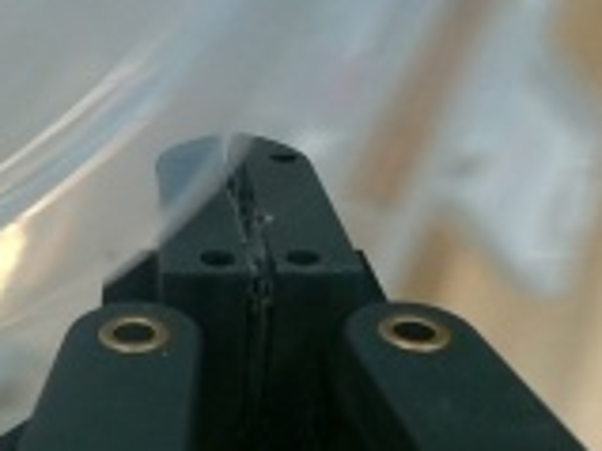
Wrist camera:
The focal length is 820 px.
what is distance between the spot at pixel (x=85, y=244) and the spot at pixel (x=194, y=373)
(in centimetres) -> 22.3
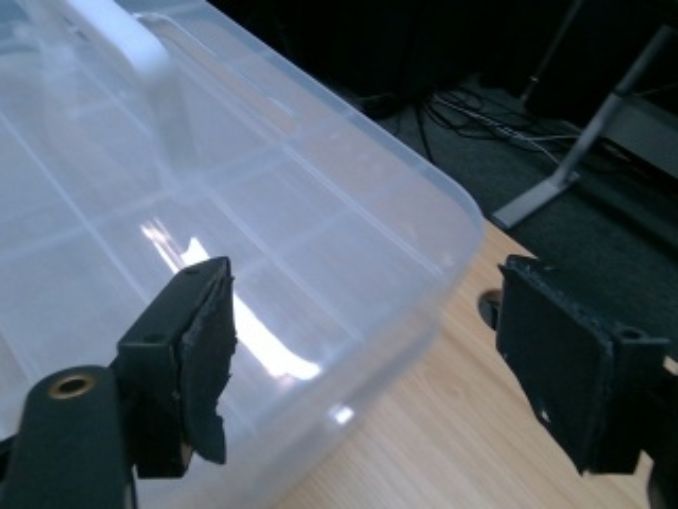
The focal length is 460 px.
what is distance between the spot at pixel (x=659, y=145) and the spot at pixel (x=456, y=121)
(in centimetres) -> 68.7
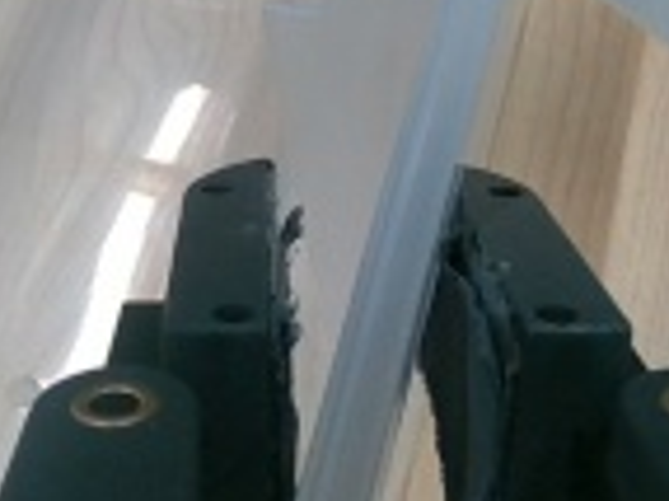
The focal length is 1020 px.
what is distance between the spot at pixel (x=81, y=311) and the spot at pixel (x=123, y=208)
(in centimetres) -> 2.3
